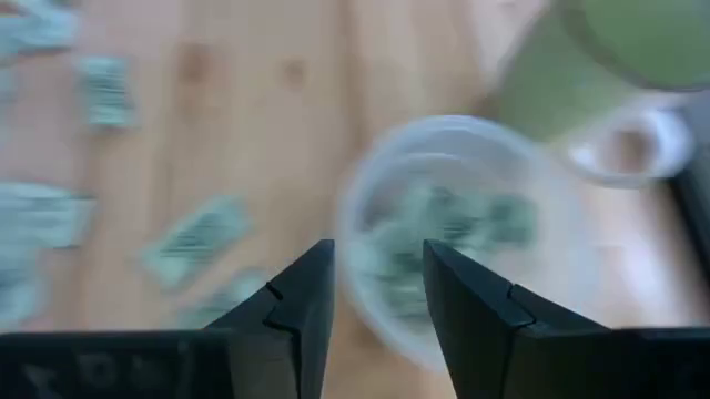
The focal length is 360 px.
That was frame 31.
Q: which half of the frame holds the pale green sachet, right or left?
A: left
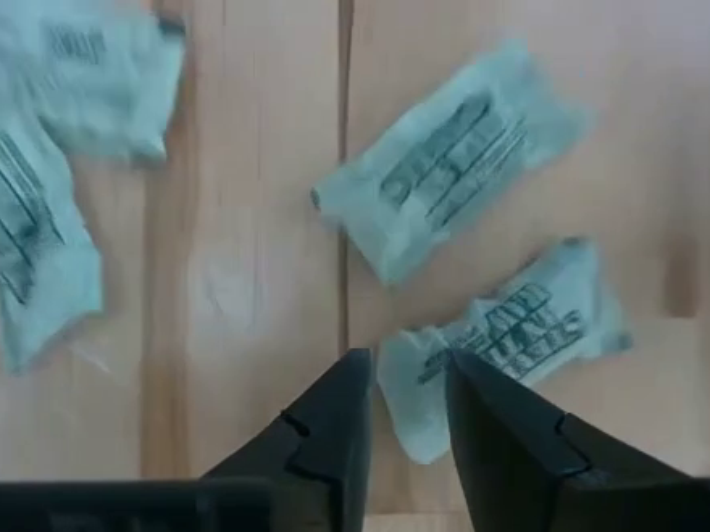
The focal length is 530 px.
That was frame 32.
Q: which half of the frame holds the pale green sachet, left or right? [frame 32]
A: right
